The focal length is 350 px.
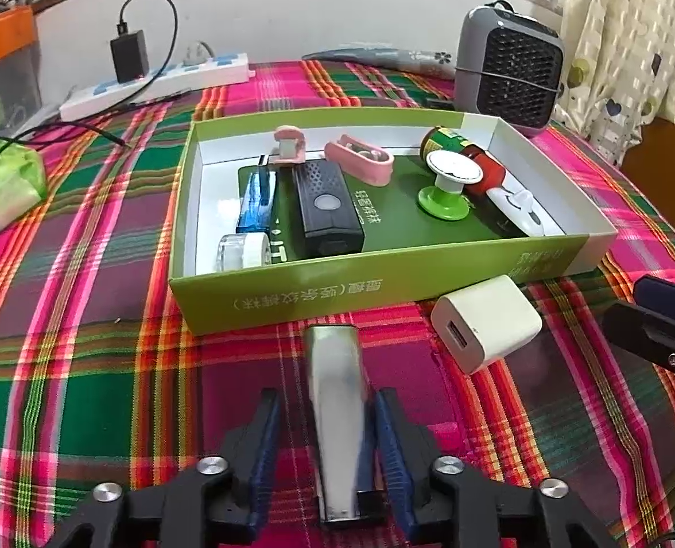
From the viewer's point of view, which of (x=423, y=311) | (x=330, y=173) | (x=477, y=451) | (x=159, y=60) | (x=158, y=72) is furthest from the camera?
(x=159, y=60)

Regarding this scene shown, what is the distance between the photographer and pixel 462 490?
0.211ft

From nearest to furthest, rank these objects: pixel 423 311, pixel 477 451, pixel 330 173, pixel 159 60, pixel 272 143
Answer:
pixel 477 451, pixel 423 311, pixel 330 173, pixel 272 143, pixel 159 60

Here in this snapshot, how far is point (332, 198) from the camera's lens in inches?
6.64

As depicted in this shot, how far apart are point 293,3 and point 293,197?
1.697ft

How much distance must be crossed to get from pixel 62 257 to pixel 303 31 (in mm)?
568

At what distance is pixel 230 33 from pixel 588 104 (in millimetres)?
680

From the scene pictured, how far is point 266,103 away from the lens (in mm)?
307

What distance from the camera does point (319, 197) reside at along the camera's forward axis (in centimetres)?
16.9

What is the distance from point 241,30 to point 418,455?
65.8cm

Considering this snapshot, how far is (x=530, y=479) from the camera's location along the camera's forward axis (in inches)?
4.11

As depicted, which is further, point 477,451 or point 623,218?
point 623,218

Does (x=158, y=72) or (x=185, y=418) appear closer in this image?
(x=185, y=418)

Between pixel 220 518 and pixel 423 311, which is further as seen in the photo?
pixel 423 311

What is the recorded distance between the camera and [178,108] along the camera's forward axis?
1.023 ft

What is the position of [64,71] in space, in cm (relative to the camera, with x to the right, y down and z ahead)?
(-48.5, -38.7, 41.9)

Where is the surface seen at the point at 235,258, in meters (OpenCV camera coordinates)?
(-0.040, -0.006, 0.134)

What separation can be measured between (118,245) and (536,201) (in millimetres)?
281

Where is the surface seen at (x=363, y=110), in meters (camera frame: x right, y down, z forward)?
(0.019, -0.115, 0.230)

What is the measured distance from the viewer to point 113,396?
11.6 cm

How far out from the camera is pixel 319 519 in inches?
3.73

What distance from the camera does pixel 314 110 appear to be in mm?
222

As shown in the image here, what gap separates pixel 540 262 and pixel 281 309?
5.12 inches
